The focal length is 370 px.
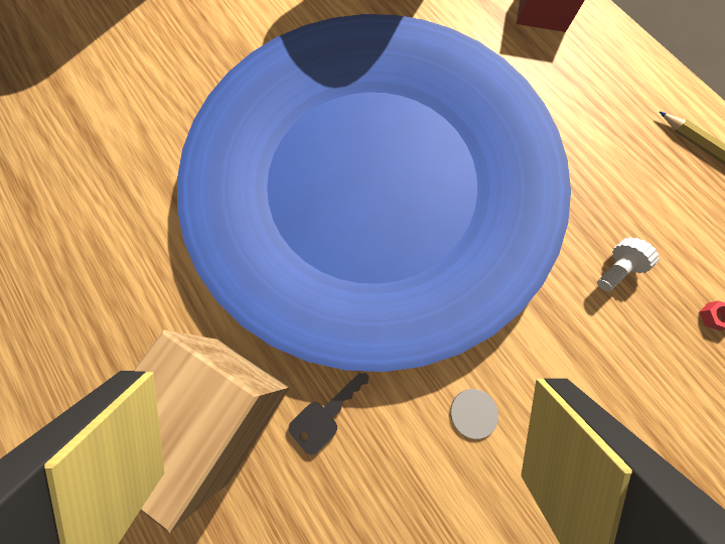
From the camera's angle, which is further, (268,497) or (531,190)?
(531,190)

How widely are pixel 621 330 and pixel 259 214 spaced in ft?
0.665

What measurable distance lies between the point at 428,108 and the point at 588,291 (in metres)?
0.139

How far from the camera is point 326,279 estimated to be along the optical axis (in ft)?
0.639

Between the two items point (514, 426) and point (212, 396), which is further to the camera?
point (514, 426)

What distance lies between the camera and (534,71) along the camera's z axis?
232 millimetres

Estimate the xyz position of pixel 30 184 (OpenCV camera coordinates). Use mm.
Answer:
(-196, -51, 217)

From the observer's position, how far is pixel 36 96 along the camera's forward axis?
0.762 ft

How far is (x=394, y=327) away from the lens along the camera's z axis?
0.181m

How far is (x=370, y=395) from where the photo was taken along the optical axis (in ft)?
0.607

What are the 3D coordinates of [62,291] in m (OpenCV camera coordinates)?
(-0.164, 0.011, 0.200)

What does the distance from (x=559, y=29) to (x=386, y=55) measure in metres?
0.118

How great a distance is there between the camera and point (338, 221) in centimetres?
20.4

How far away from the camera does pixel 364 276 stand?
0.644ft

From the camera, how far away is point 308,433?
17.8 centimetres

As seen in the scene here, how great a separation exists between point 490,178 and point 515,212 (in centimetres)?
2.4

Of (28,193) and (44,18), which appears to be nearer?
(28,193)
